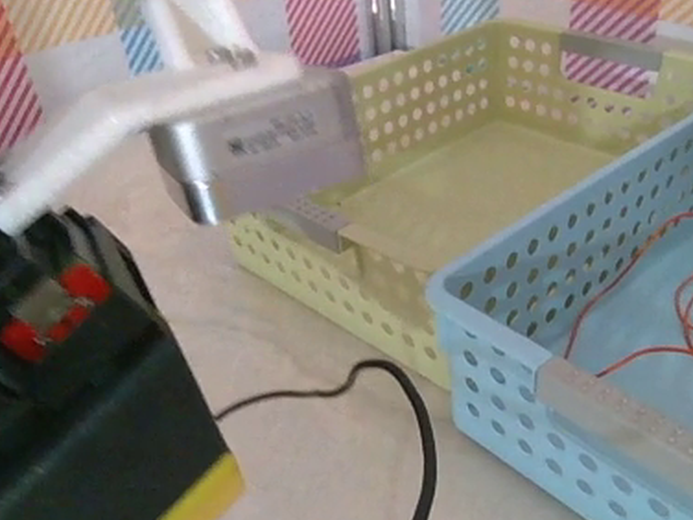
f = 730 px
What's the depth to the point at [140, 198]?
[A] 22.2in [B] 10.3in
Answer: [A] 22.2in
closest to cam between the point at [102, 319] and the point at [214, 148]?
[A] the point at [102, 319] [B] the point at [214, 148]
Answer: [A] the point at [102, 319]
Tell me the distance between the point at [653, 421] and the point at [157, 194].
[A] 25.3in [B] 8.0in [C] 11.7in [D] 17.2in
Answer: [D] 17.2in
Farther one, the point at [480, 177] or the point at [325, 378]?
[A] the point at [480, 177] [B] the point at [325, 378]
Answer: [A] the point at [480, 177]
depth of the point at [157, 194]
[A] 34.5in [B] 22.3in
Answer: [B] 22.3in
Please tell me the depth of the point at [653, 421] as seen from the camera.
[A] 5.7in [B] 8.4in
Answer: [B] 8.4in
